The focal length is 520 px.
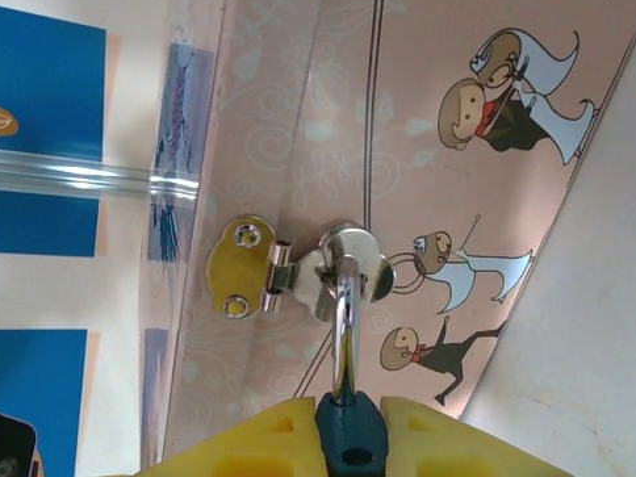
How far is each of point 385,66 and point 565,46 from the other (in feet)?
0.133

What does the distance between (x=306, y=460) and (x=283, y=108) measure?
55 millimetres

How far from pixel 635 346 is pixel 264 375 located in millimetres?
79

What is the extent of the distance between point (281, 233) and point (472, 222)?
4.5 cm

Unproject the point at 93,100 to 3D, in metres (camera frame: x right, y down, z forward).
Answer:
(-0.283, -0.175, 0.671)

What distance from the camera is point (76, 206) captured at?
2.582ft

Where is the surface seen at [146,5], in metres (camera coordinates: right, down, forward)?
(-0.181, -0.246, 0.557)

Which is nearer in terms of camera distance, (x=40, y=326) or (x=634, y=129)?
(x=634, y=129)

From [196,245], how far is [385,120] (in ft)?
0.137

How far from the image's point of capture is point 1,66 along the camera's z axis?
61.1 centimetres

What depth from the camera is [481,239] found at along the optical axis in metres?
0.118

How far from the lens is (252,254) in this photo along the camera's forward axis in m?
0.098

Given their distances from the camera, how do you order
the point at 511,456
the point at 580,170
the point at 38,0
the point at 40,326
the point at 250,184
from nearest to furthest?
1. the point at 511,456
2. the point at 250,184
3. the point at 580,170
4. the point at 38,0
5. the point at 40,326

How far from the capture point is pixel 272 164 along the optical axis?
92 mm

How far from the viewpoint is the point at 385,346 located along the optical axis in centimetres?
12.6

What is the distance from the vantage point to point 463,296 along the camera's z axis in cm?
12.7

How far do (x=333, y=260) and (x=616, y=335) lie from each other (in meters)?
0.063

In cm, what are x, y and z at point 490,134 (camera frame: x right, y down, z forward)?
(3.6, -2.1, 10.5)

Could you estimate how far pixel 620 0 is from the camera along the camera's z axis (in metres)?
0.101

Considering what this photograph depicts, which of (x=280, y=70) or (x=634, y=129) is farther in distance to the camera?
(x=634, y=129)

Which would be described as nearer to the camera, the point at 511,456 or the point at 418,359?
the point at 511,456

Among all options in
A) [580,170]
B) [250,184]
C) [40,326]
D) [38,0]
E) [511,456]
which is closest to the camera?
[511,456]

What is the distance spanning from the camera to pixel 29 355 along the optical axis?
67.1cm
